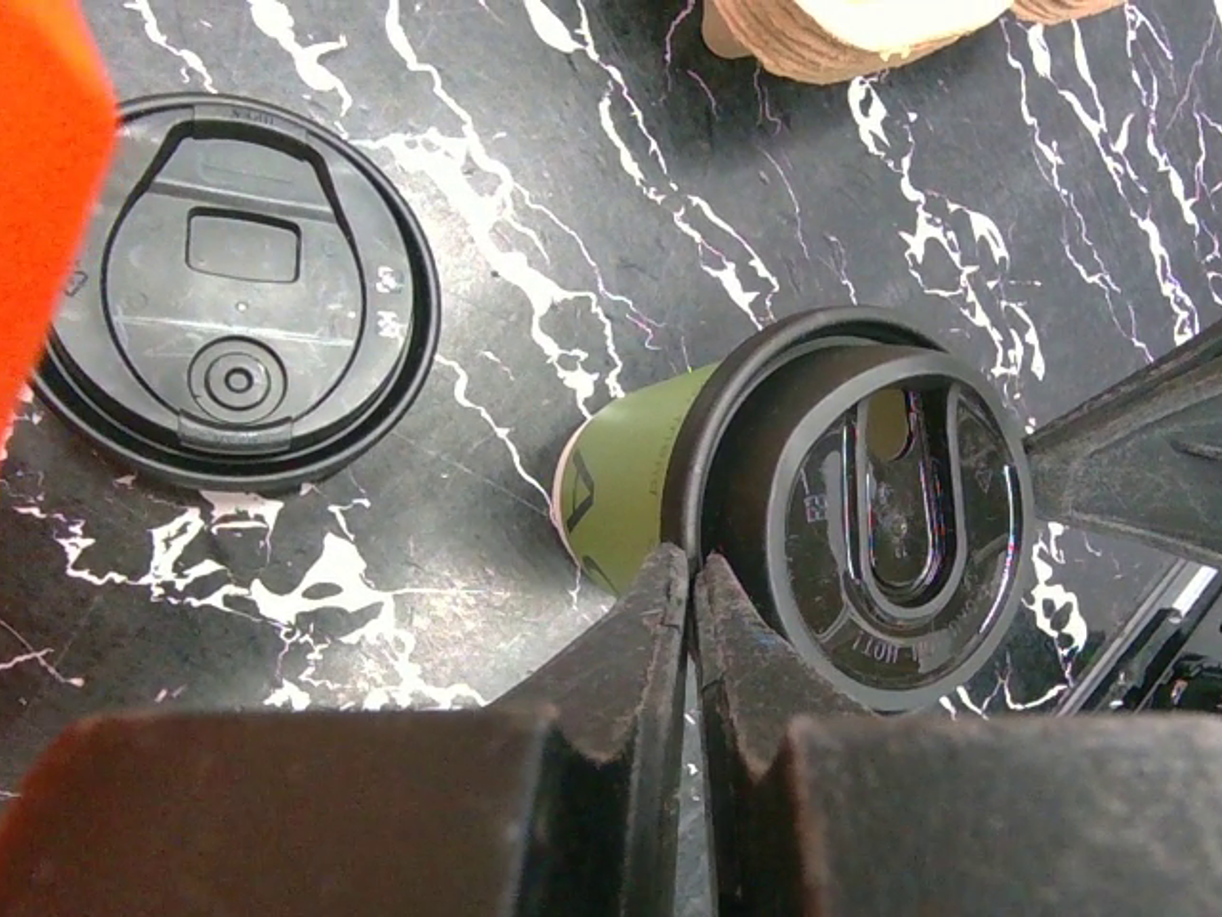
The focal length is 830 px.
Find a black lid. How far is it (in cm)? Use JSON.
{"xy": [241, 344], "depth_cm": 17.6}
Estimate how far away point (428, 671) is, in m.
0.233
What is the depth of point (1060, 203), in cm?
36.3
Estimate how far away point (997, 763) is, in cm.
3.2
